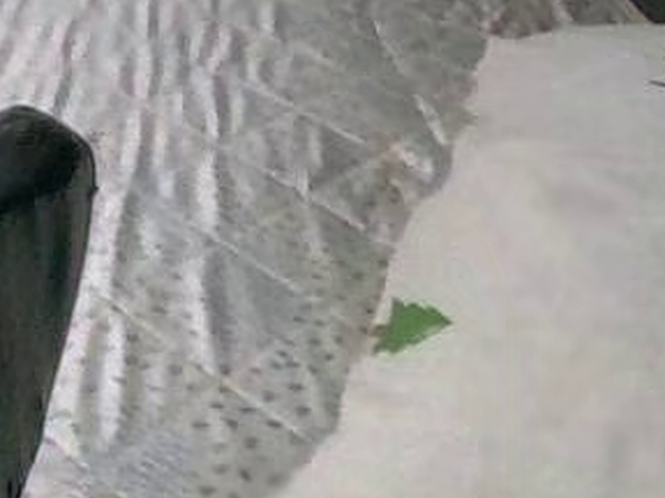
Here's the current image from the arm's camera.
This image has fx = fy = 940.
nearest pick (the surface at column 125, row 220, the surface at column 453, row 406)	the surface at column 453, row 406
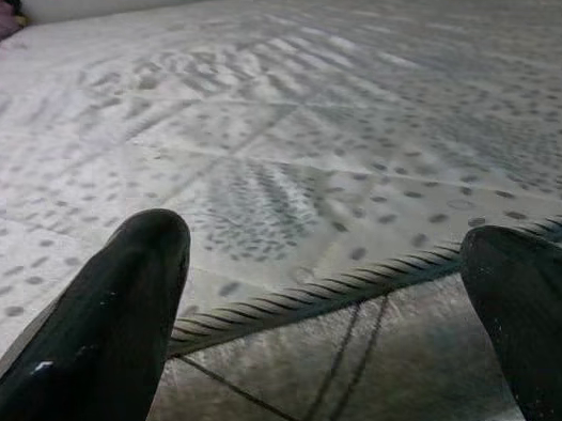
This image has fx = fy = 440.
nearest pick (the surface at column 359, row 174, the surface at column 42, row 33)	the surface at column 359, row 174
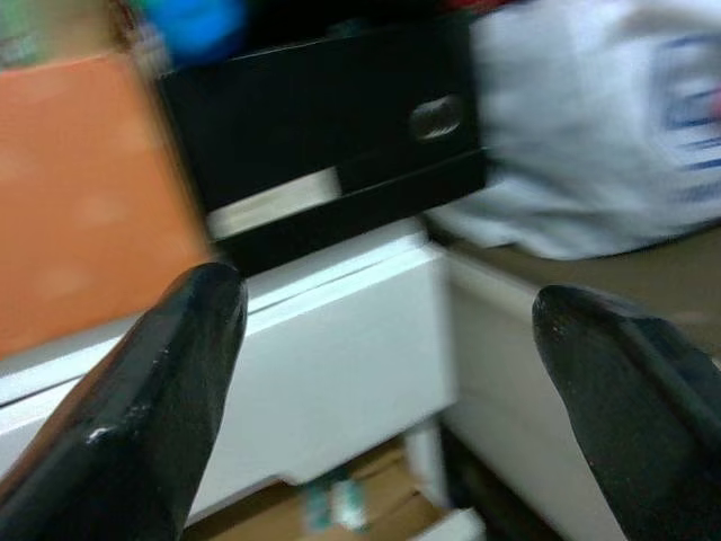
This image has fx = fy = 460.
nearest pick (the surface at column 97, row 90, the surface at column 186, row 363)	the surface at column 186, row 363
